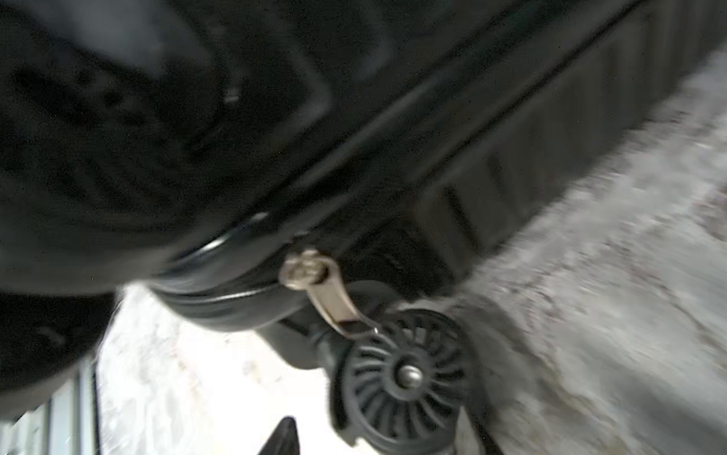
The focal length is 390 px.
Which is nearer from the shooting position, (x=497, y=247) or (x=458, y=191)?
(x=458, y=191)

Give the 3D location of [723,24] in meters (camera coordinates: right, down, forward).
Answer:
(0.165, -0.086, 0.165)

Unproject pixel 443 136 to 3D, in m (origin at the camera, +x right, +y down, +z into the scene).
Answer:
(0.024, -0.025, 0.113)

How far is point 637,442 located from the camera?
130 millimetres

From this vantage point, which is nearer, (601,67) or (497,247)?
(601,67)

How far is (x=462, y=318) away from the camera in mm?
186

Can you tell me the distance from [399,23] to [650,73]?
130 mm

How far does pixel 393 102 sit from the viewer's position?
0.344ft

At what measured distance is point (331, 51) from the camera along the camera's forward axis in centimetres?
9.3

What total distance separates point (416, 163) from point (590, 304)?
0.10 meters

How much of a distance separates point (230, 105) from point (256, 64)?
0.01 m

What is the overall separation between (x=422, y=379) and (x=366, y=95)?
0.09m

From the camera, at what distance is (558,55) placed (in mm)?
115

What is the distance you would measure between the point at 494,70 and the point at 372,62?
0.121 ft

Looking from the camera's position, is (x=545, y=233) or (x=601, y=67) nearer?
(x=601, y=67)

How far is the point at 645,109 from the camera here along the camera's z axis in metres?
0.17

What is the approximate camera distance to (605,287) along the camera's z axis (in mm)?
159

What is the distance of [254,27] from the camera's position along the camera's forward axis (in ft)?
0.28

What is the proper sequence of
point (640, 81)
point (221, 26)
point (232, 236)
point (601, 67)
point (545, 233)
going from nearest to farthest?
point (221, 26), point (232, 236), point (601, 67), point (640, 81), point (545, 233)

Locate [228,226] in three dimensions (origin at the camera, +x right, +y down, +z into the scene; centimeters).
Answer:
(-3.6, 0.0, 10.7)

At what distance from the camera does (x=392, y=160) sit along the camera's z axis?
11.1 cm

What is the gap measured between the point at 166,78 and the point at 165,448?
23.7 centimetres

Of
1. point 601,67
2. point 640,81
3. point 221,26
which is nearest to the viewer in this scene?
point 221,26
